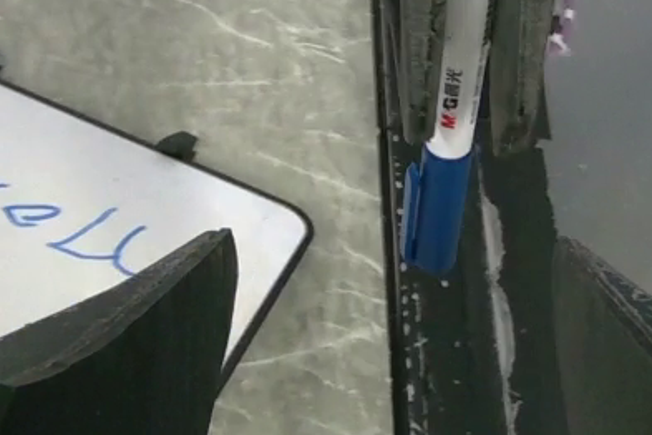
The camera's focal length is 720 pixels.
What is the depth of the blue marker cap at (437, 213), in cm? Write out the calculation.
True span ≈ 1.3 cm
Endpoints: (404, 209), (462, 216)
Span in pixels = √((462 - 404)² + (216 - 209)²) = 58 px
Depth = focal length · true span / span in pixels = 720 · 1.3 / 58 = 16.1 cm
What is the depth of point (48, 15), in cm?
52.7
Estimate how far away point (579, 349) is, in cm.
11.8
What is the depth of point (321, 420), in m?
0.431
